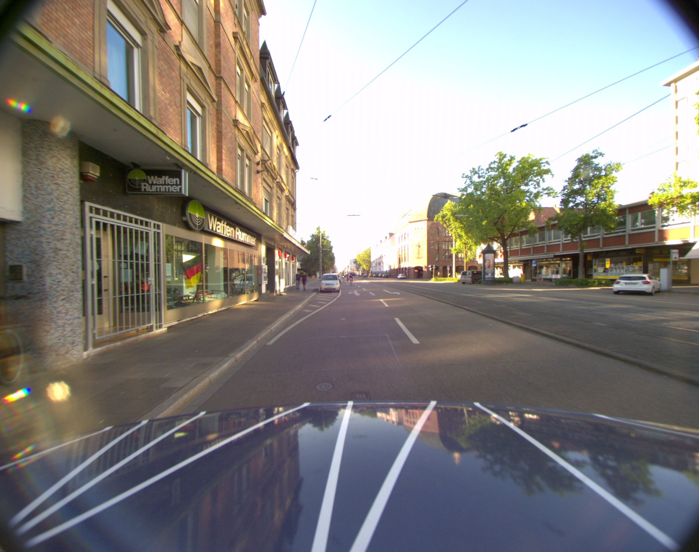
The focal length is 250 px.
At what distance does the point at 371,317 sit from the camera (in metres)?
9.03

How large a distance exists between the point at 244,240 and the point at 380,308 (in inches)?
267

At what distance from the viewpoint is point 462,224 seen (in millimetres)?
42515

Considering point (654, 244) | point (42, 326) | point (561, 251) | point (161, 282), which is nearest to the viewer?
point (42, 326)

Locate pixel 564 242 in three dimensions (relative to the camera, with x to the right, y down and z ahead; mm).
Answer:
(26982, -4557, 31053)

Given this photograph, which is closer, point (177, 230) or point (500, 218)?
point (177, 230)

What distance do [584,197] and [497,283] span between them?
1202 cm

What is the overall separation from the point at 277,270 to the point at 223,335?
11122 mm

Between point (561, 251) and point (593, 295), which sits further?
point (561, 251)

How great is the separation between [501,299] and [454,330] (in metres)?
7.97

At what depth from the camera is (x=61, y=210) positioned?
3734 mm

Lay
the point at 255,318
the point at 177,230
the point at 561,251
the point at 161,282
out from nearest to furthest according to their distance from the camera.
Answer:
the point at 161,282, the point at 177,230, the point at 255,318, the point at 561,251

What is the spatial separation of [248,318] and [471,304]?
9.57 metres

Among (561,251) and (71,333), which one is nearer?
(71,333)

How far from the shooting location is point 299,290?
76.3 ft

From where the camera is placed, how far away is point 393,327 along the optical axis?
7.28 meters

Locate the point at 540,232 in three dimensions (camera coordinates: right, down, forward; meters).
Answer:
(26.83, -6.48, 34.69)

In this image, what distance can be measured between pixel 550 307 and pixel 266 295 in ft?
47.3

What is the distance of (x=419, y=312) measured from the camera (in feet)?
31.9

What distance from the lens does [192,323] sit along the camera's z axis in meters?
7.30

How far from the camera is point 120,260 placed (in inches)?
221

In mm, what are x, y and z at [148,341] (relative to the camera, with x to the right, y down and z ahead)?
(-4558, 1418, 5520)

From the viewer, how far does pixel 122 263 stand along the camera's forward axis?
492 cm
